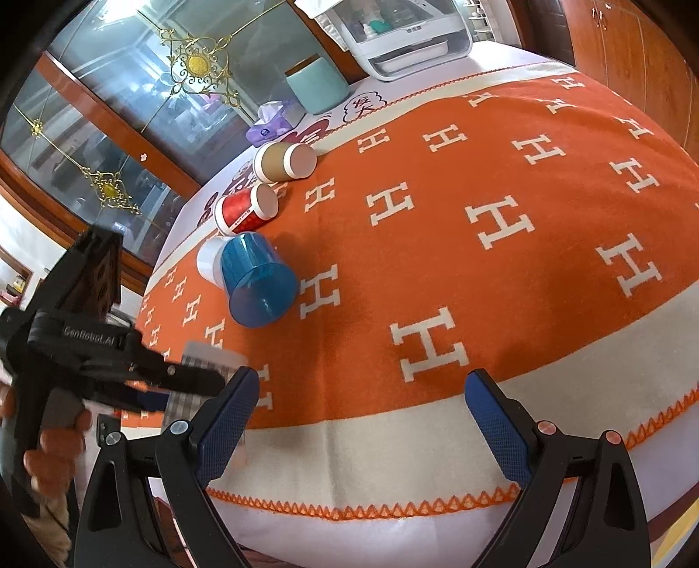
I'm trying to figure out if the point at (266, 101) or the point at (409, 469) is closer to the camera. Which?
point at (409, 469)
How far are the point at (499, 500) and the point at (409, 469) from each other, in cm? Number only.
6.6
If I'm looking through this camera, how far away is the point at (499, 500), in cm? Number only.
11.4
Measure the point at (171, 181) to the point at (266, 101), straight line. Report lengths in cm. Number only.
44.2
